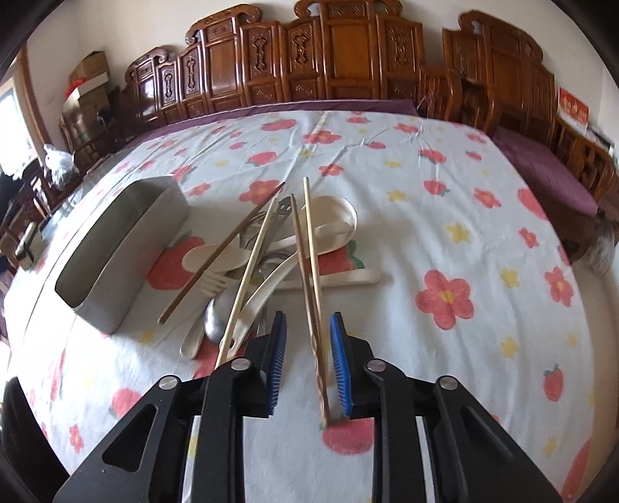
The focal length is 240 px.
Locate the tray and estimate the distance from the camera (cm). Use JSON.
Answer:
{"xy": [124, 248], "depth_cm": 18.9}

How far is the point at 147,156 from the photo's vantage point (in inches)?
20.16

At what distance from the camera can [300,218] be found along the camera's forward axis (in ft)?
0.722

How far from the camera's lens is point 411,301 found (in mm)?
177

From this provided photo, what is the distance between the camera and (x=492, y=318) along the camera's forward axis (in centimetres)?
15.4

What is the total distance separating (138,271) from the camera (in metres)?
0.211

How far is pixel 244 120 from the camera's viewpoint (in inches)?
20.49

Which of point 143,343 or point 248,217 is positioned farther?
point 248,217

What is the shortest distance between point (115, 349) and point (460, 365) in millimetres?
309

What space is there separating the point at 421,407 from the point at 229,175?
0.363 m

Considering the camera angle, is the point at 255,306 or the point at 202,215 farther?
the point at 202,215

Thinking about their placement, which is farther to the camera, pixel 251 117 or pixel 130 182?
pixel 251 117

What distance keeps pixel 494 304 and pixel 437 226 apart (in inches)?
3.98

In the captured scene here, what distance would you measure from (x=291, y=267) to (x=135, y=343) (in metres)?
0.171

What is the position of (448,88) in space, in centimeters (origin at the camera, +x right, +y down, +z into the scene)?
(37.0, -45.6, 42.4)

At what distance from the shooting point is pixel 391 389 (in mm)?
65

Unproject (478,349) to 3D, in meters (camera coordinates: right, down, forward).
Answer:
(0.133, 0.069, 0.141)

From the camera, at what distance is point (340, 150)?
34.5cm
